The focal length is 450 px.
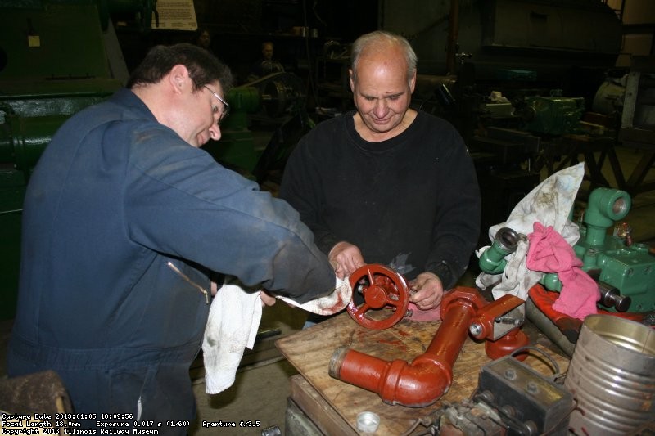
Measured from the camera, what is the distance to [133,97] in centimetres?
98

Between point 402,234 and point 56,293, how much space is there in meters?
1.02

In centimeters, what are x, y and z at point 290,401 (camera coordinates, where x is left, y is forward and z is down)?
(10, 116, 47)

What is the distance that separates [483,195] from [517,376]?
2.48m

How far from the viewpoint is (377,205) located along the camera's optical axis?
1.53 meters

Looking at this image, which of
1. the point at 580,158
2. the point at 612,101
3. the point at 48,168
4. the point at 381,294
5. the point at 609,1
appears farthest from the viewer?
the point at 609,1

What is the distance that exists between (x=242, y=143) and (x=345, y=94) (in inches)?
101

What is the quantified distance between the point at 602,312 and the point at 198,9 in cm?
605

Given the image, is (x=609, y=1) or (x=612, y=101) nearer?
(x=612, y=101)

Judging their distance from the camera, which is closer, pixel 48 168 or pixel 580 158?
pixel 48 168

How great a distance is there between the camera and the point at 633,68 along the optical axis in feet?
9.80

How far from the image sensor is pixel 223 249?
0.82 metres

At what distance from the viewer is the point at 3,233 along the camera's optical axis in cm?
238

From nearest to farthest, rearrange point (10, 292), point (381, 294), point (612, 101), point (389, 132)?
point (381, 294)
point (389, 132)
point (10, 292)
point (612, 101)

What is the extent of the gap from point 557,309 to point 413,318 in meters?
0.38

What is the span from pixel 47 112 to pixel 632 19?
13.1 m

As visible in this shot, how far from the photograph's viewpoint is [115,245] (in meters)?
0.87

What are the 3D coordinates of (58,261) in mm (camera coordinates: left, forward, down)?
(539, 906, 87)

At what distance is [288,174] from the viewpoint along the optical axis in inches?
64.9

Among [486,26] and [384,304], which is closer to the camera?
[384,304]

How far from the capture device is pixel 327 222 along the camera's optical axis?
5.35 ft

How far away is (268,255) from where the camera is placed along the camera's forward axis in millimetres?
841

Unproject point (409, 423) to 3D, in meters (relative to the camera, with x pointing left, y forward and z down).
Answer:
(-0.17, 0.91, 0.42)
